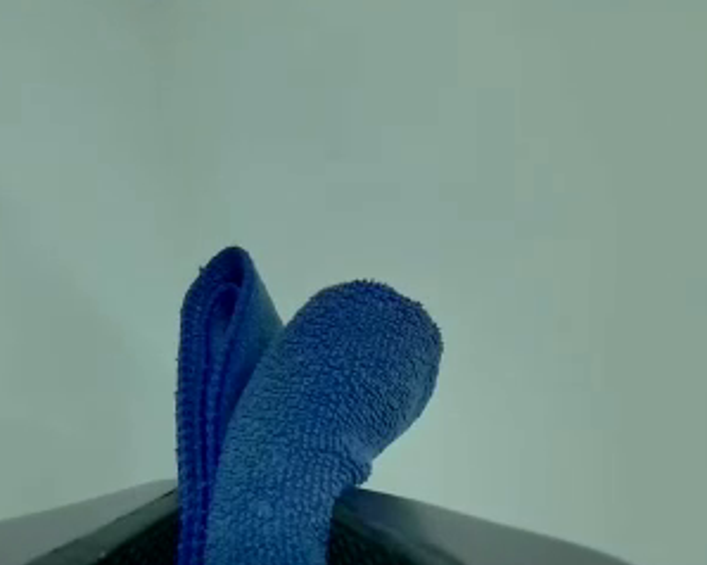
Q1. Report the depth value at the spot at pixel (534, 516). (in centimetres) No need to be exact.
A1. approximately 55 centimetres

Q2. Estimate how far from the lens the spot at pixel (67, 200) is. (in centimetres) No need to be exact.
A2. approximately 61 centimetres

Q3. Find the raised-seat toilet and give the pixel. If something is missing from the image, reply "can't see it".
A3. can't see it

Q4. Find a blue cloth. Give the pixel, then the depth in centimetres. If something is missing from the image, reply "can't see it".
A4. (295, 421), 6 centimetres

